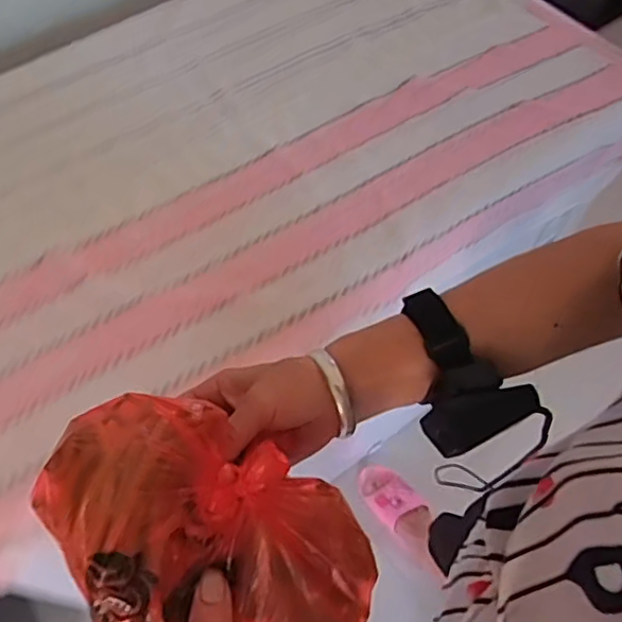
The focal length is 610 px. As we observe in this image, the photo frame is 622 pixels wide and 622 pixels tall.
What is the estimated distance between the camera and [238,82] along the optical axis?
2.399 feet

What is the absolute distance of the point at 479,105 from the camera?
71.4 centimetres

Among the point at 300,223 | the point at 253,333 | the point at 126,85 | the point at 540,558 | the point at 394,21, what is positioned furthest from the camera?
the point at 394,21

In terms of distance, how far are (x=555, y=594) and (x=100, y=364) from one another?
0.389 m

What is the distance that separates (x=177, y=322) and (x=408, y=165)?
304 millimetres

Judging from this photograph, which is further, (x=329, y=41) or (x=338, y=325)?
(x=329, y=41)

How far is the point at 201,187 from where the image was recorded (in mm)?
641

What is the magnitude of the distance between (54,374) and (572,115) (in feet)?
2.066

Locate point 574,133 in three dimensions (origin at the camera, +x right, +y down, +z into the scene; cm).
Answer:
(29.5, -20.3, 71.0)

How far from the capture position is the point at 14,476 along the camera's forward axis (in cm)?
49.7

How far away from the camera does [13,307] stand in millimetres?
570

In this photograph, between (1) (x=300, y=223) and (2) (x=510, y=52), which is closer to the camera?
(1) (x=300, y=223)

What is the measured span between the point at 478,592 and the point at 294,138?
0.487 metres

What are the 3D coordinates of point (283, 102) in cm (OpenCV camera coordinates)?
(-3.4, -25.5, 72.7)

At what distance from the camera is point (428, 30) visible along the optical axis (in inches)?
30.82

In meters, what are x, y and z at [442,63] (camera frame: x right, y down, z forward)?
(0.160, -0.308, 0.755)

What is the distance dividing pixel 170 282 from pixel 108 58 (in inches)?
14.14

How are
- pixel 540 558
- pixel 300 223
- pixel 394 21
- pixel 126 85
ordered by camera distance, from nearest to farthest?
pixel 540 558 → pixel 300 223 → pixel 126 85 → pixel 394 21

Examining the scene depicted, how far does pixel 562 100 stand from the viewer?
0.724m

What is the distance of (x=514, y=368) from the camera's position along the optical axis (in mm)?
417

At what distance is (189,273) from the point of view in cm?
59.2

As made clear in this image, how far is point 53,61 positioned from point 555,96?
62.0 centimetres
